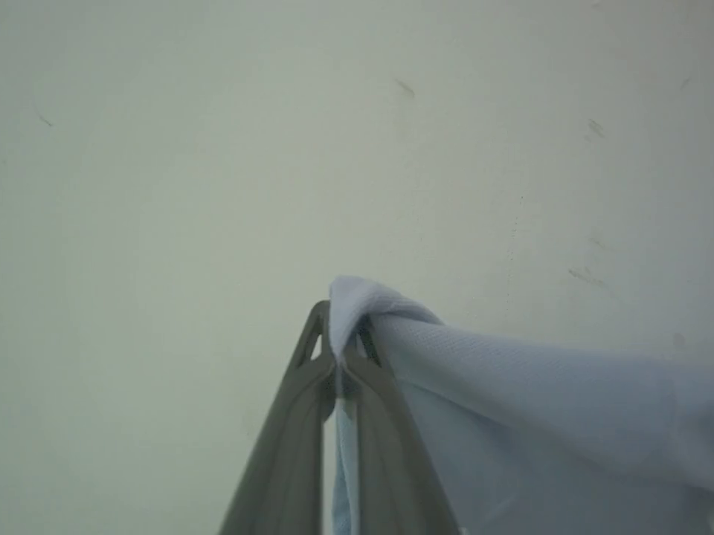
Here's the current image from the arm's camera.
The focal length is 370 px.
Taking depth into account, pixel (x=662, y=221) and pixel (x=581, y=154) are 2.8in apart.
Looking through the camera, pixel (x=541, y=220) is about 9.2in away.
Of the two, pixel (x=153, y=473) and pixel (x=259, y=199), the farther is pixel (x=153, y=473).
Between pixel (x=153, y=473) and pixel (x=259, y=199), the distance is 8.3in.
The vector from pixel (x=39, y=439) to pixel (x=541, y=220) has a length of 14.6in.
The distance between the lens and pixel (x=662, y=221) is 9.4in.
